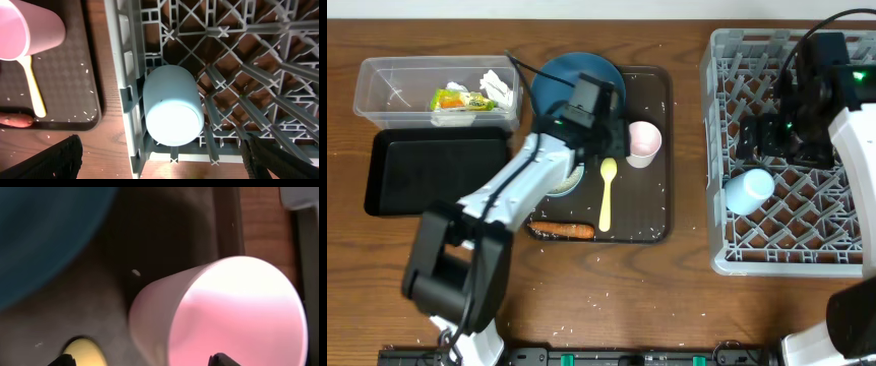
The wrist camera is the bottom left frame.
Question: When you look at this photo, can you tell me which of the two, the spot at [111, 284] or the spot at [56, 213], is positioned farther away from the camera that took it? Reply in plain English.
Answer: The spot at [111, 284], I'd say.

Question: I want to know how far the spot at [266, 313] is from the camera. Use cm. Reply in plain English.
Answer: Maybe 13.4 cm.

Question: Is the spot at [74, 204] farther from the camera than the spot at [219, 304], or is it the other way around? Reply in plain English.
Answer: That's the spot at [219, 304].

